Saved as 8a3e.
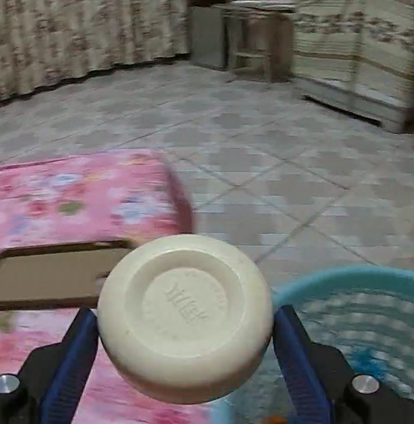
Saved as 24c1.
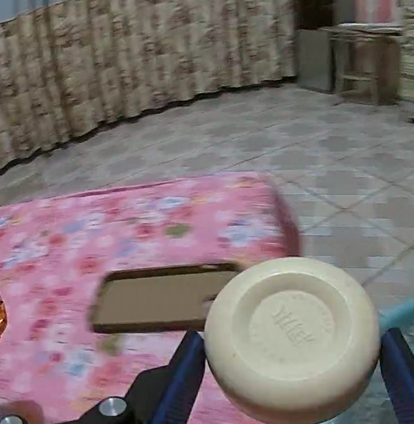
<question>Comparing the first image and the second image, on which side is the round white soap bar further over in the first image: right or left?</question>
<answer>left</answer>
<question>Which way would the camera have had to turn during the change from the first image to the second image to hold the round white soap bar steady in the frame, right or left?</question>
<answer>right</answer>
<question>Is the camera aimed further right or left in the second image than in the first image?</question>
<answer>left</answer>
